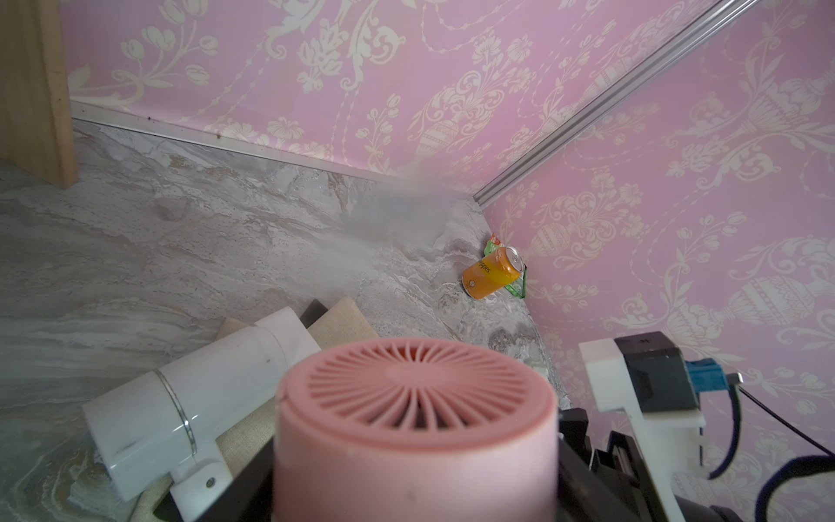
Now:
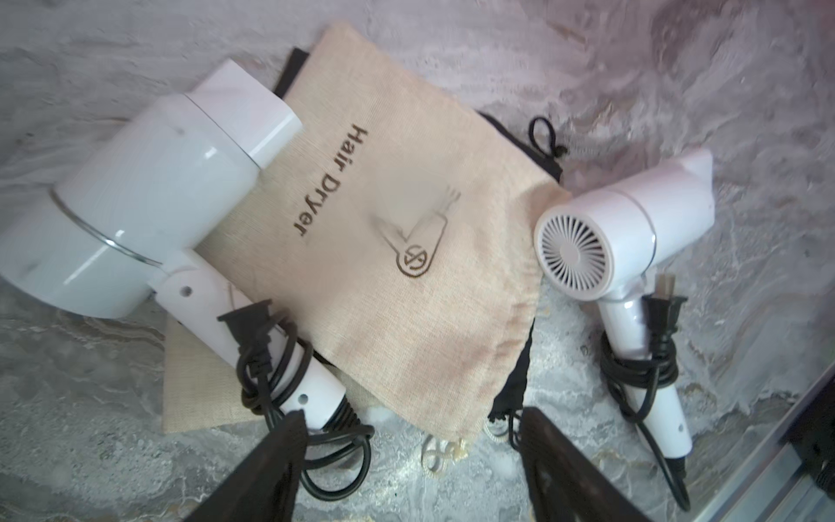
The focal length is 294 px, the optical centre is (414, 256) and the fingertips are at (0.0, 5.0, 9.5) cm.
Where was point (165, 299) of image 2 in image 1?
[190, 488]
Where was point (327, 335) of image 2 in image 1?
out of view
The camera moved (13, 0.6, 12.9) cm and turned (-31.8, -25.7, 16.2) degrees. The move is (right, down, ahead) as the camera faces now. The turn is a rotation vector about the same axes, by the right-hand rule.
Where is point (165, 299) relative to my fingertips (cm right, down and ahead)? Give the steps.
Match in image 1: (190, 488)
Lens distortion: small
Without the rotation = (190, 488) rotated by (31.8, 25.7, -16.2) degrees = (407, 293)
Parallax in x = 407 − 165 = 242 px
Pixels from centre = 407 − 414 = -7 px
Depth = (focal length × move right − pixels from centre × move ahead) / parallax = (294 × 13 − (-7) × 12.9) / 242 = (3822 − (-90.3)) / 242 = 3912.3 / 242 = 16.2 cm
Right of the camera ≈ -13.8 cm
Down from the camera ≈ 2.2 cm
From the fingertips = (right, down, depth) − fingertips = (-13.8, 2.2, 16.2) − (0.0, 5.0, 9.5) = (-13.8, -2.8, 6.7) cm
If I closed now, would that point be between the fingertips? no
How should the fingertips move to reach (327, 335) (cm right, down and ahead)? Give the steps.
Match in image 1: out of view, so can't triangulate
Depth ≈ 20.7 cm
Right of the camera ≈ -6.1 cm
Down from the camera ≈ 5.2 cm
From the fingertips = (right, down, depth) − fingertips = (-6.1, 5.2, 20.7) − (0.0, 5.0, 9.5) = (-6.1, 0.2, 11.2) cm
If I closed now, would that point be between the fingertips? no
